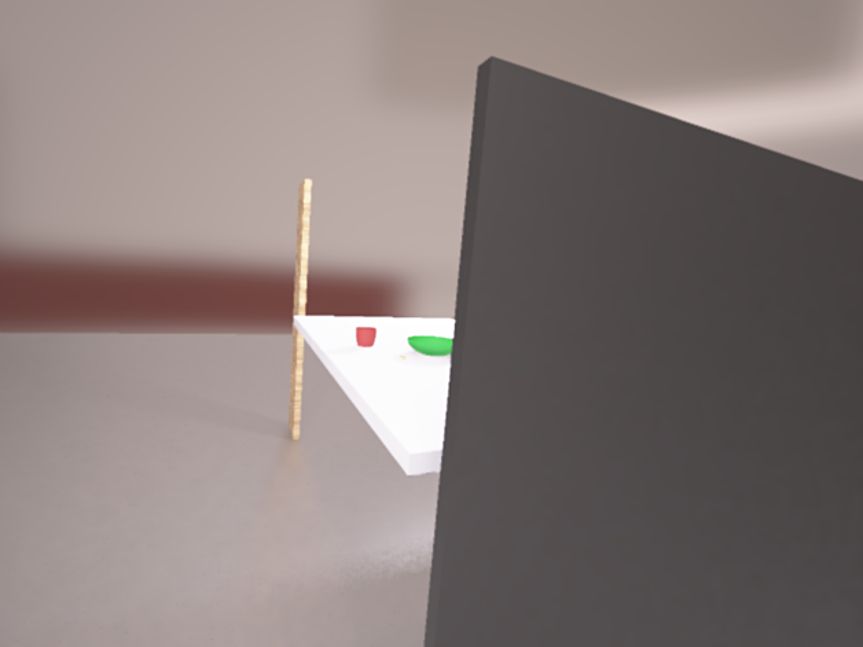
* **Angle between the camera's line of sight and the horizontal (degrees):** 8
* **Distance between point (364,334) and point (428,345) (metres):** 0.162
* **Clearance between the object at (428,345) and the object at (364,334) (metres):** 0.076
